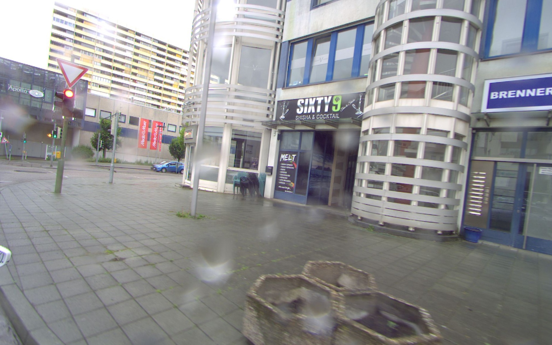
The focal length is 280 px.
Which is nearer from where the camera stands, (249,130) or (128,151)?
(249,130)

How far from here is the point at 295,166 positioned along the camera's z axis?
12.5 meters

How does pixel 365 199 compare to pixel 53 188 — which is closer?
pixel 365 199

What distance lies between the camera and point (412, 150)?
7334 millimetres

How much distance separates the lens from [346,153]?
13679 mm

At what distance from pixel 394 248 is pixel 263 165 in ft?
27.6

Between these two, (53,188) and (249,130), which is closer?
(53,188)

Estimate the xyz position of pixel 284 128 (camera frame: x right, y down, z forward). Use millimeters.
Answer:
(332, -2225, 12761)

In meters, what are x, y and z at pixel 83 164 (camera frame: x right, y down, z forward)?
(-24.72, -1.94, 36.24)

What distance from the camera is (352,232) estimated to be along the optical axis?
276 inches

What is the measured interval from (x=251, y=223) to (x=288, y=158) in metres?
6.32

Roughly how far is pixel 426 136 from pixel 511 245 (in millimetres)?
3666

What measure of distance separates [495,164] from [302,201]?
21.9 ft

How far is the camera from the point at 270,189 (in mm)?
13127

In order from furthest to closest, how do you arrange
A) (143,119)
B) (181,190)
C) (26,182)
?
(143,119) → (181,190) → (26,182)

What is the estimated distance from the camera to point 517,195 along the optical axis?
293 inches

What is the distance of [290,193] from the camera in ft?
41.1

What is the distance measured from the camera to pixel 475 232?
24.8 ft

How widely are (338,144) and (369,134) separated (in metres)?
3.74

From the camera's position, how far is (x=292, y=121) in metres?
12.0

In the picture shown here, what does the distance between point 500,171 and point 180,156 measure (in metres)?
54.5

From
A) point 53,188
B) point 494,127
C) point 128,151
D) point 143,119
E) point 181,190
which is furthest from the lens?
point 128,151

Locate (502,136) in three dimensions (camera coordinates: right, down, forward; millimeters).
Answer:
(6343, -1195, 7990)
